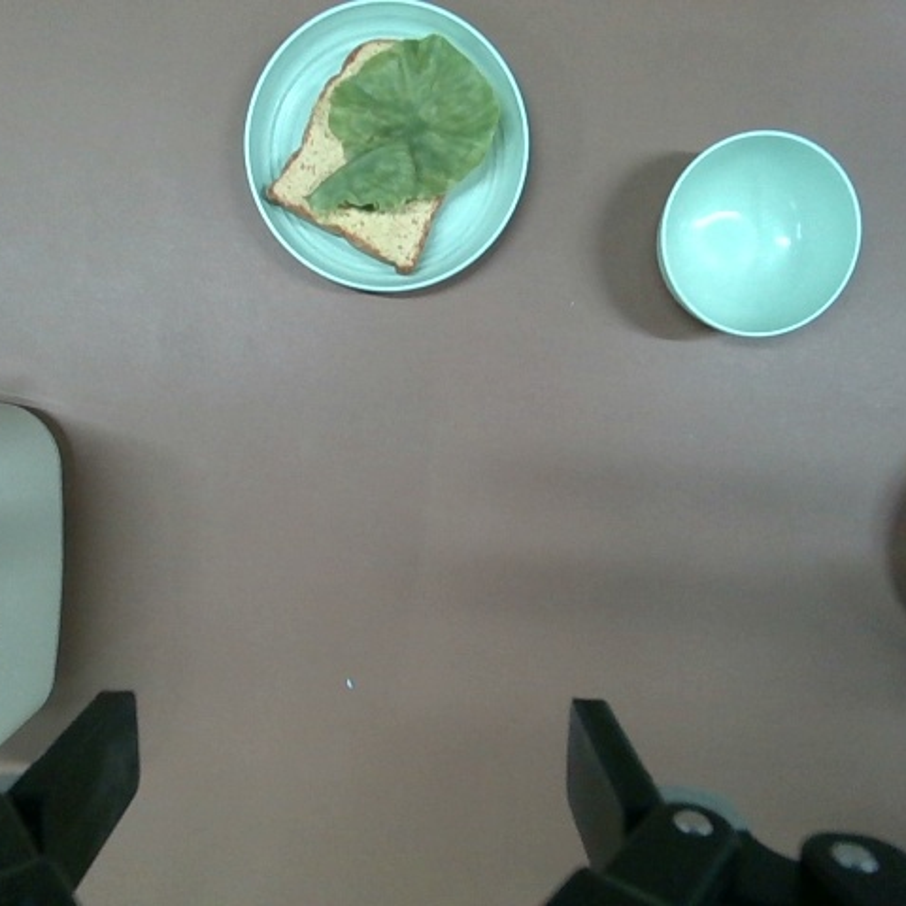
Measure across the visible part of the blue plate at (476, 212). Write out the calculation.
Actual span ≈ 20.0 cm
Edges: (246, 146), (527, 146)
Apparent span = 527 − 246 = 281 px
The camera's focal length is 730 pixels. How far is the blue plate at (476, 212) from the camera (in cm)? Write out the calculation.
Distance = focal length × actual span ÷ apparent span = 730 × 20.0 ÷ 281 = 52.0 cm
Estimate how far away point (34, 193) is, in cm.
53.8
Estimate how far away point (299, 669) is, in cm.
57.7
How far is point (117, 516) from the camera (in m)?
0.564
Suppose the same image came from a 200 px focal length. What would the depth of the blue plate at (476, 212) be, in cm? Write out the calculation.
Distance = focal length × actual span ÷ apparent span = 200 × 20.0 ÷ 281 = 14.2 cm
